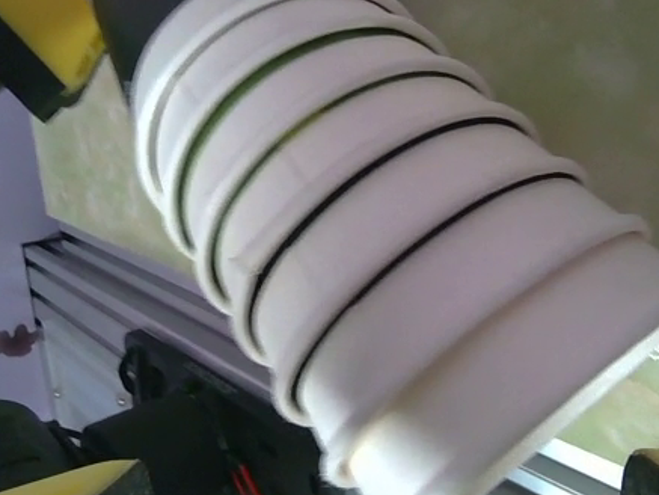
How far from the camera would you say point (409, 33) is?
0.13 m

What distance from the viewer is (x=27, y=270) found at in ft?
1.85

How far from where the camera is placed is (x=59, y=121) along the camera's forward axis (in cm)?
42.6

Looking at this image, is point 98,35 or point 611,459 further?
point 98,35

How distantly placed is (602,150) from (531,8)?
0.04 m

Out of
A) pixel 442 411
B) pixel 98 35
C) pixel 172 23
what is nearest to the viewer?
pixel 442 411

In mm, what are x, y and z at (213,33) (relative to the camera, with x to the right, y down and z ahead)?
(-25, -46, 128)

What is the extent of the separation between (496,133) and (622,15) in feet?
0.20

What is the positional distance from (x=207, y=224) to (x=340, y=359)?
0.137 feet

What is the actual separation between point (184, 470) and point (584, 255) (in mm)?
253

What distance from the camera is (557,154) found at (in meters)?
0.16

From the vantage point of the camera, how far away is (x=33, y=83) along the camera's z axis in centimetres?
22.7

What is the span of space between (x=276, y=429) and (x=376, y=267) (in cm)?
20.2

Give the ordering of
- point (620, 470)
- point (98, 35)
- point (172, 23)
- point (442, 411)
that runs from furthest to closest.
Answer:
point (98, 35) → point (620, 470) → point (172, 23) → point (442, 411)

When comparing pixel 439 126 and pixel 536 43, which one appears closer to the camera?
pixel 439 126

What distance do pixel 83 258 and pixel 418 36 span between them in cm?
42.4

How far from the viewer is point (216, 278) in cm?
12.2

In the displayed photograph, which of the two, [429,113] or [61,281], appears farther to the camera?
[61,281]

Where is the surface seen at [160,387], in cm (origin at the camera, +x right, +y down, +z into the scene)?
(-10.3, 8.6, 37.0)

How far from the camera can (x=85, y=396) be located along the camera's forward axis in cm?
50.5

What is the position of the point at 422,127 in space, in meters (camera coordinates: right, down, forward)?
(0.016, -0.021, 0.101)

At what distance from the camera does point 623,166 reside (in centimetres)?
14.4

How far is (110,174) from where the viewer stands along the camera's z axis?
1.246 ft
